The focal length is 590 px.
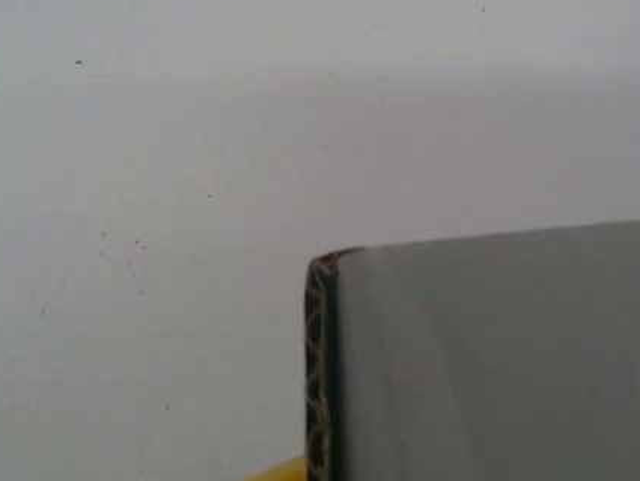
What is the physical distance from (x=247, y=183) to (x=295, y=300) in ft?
0.143

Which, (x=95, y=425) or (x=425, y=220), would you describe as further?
(x=425, y=220)

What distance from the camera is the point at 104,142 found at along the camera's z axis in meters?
0.193

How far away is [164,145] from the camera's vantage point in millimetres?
197

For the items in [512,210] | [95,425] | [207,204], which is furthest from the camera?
[512,210]

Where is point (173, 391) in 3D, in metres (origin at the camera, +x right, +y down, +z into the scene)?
(-0.040, 0.042, 0.163)

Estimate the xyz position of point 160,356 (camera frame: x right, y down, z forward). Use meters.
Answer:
(-0.045, 0.033, 0.167)

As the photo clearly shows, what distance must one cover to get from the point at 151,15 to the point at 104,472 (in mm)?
158

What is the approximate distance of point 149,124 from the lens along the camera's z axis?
0.655 feet

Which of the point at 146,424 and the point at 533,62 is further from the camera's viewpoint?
the point at 533,62

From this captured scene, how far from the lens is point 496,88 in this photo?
0.244m

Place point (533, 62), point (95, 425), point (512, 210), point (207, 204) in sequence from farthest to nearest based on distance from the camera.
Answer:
point (533, 62)
point (512, 210)
point (207, 204)
point (95, 425)

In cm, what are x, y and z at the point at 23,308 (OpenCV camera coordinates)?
(-8.2, 1.9, 16.4)

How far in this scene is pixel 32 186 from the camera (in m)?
0.181

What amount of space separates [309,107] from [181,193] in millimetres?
59

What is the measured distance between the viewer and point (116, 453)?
153 millimetres

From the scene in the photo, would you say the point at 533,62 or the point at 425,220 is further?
the point at 533,62

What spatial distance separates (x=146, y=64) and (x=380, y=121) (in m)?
0.086

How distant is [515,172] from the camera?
0.226m

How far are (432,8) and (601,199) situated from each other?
0.352ft

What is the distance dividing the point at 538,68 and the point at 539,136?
37 mm

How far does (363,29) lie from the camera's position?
241 mm

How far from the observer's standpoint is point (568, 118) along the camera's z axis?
9.66 inches
